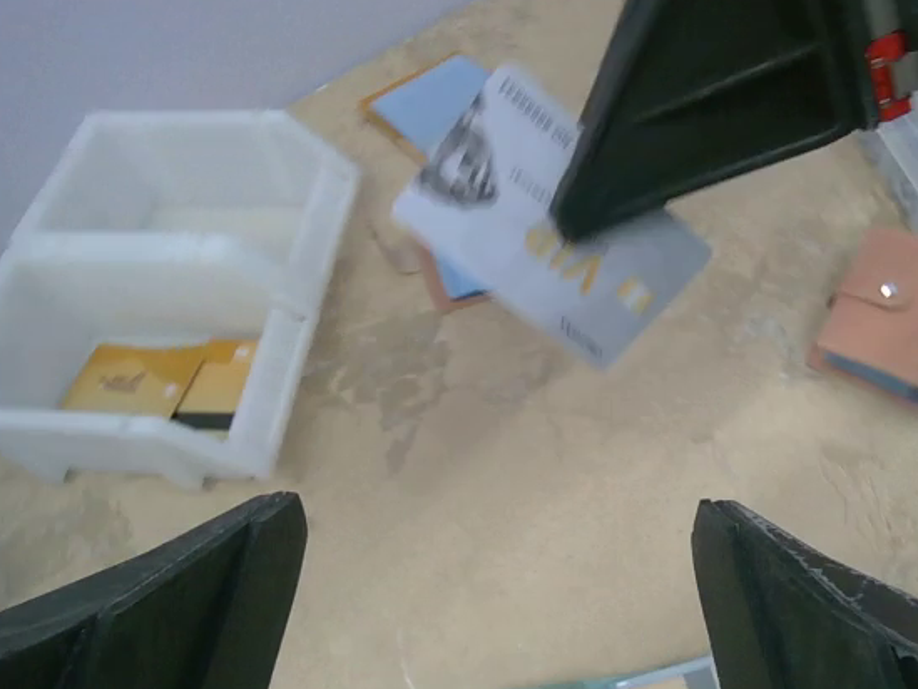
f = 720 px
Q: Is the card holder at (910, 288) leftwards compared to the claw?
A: No.
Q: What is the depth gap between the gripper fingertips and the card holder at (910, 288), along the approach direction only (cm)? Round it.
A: 25 centimeters.
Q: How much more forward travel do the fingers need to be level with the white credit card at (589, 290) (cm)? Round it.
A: 9 centimeters.
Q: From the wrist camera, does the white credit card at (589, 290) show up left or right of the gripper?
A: Right.
